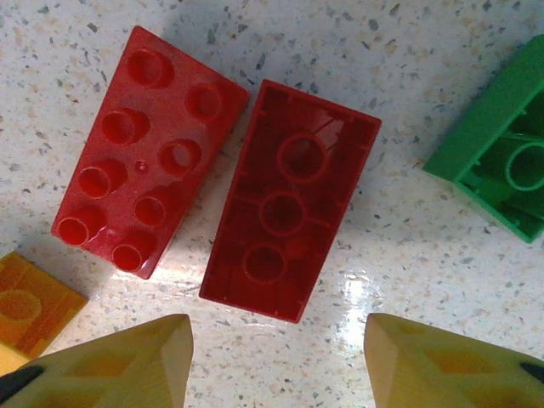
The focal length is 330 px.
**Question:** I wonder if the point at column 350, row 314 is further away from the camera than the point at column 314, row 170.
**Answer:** yes

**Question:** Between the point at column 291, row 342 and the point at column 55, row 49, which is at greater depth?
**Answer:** the point at column 291, row 342

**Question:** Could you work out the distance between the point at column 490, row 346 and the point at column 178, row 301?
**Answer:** roughly 3.9 inches

